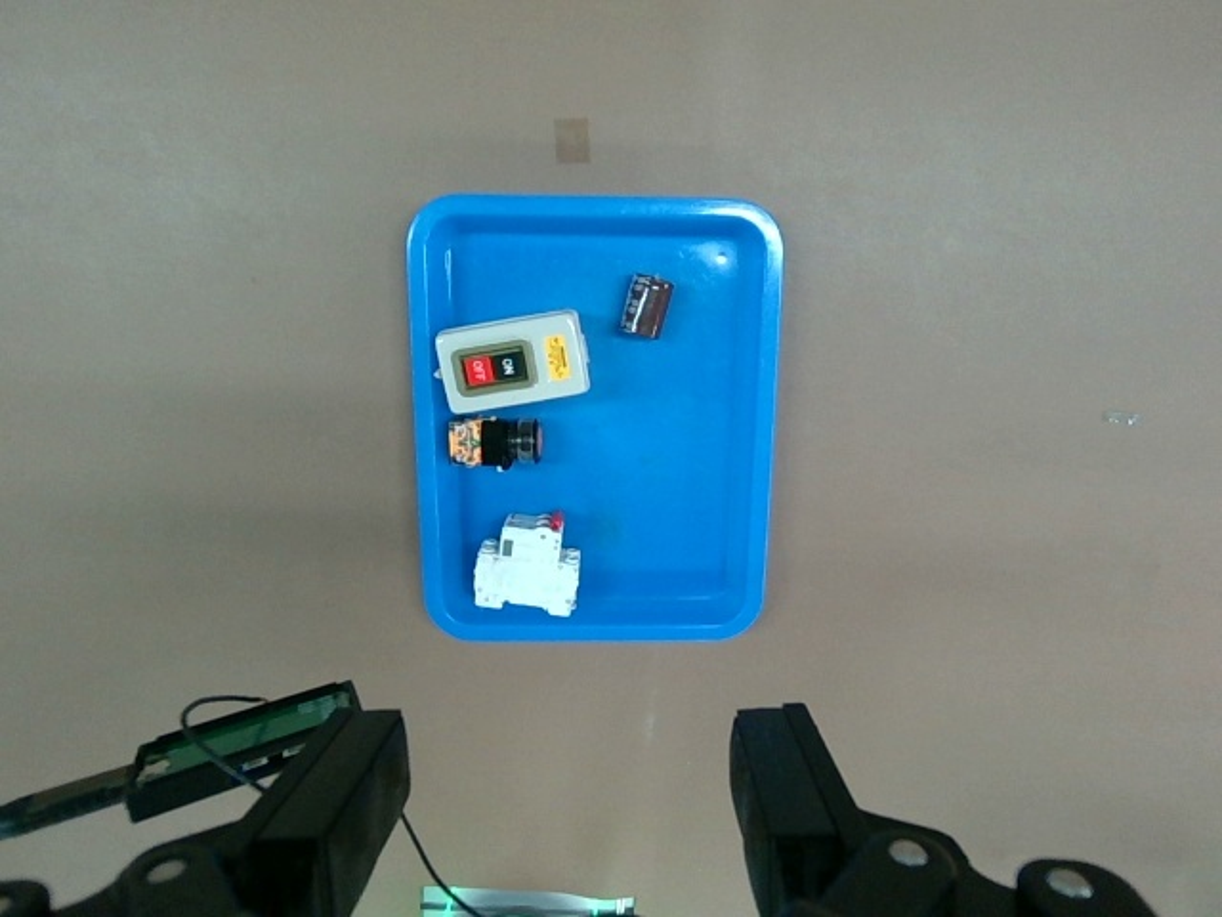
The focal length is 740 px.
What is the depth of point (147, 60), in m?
0.503
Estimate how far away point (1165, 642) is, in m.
0.632
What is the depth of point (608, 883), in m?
0.675
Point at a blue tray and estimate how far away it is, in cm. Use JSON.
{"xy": [655, 467], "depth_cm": 58.3}
